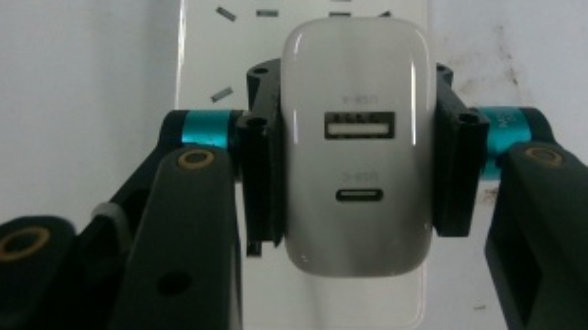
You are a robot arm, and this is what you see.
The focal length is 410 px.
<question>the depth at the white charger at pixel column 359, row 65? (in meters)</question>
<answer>0.094 m</answer>
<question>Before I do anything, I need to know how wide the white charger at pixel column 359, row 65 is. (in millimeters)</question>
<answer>33 mm</answer>
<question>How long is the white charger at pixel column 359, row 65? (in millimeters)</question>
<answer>59 mm</answer>
